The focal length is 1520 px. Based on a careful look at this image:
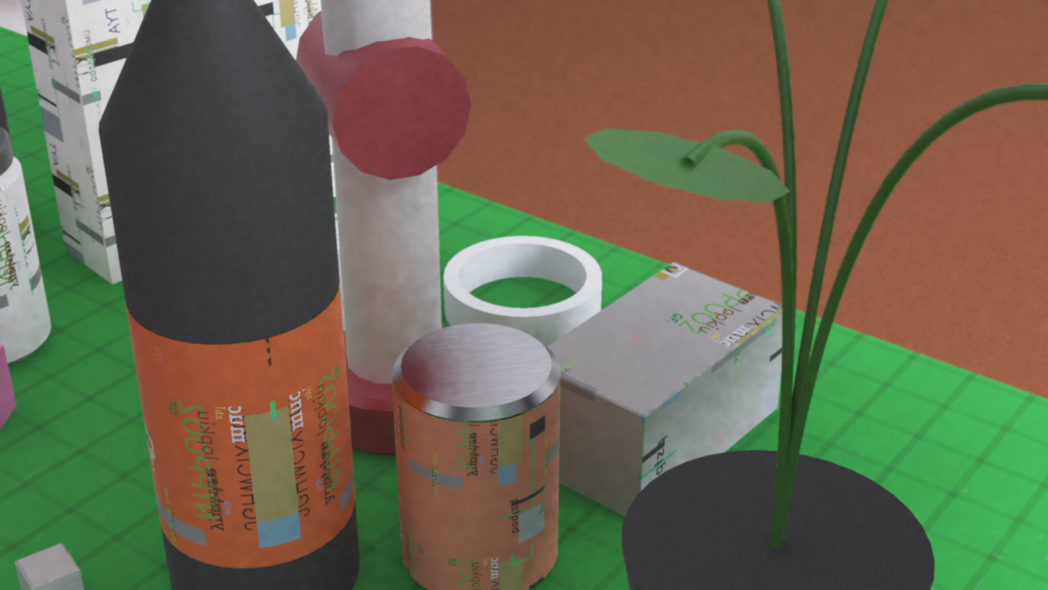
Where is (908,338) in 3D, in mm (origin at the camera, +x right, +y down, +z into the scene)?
(527, 60, 2081)

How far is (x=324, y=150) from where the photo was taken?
0.59 m

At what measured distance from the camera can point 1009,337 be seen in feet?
6.84

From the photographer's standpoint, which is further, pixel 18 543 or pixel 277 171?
pixel 18 543

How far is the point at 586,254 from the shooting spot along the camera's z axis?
36.25 inches

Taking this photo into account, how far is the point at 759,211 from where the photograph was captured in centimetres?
239.6

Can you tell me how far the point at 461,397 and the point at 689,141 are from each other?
281mm

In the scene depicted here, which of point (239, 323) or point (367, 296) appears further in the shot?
point (367, 296)

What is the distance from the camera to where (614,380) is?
2.404 ft

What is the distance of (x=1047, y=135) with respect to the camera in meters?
2.63

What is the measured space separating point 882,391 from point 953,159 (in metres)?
1.82

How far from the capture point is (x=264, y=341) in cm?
60.0

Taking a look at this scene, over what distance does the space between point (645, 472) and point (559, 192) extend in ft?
5.71

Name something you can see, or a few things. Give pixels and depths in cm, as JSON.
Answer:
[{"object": "box", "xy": [663, 382], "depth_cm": 73.2}]

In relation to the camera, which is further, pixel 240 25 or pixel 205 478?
pixel 205 478

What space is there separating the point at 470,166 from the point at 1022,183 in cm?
90.5

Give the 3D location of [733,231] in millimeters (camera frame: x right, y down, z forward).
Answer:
(322, -97, 2339)

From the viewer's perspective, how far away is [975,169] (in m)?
2.52
